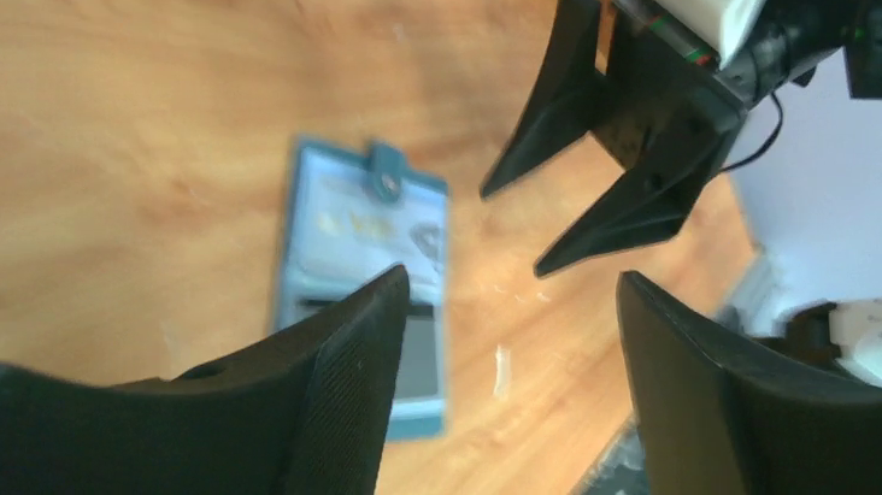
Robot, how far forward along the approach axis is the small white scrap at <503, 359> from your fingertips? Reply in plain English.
Along where the gripper points, the separation between its tips and the small white scrap at <503, 359> is 2.7 in.
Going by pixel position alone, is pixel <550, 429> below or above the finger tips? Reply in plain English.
Pixel <550, 429> appears below the finger tips in the image.
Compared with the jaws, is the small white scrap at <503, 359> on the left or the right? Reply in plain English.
The lateral correction needed for the small white scrap at <503, 359> is to the left.
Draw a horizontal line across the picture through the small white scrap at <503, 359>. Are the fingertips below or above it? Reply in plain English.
The fingertips appear above the small white scrap at <503, 359> in the picture.
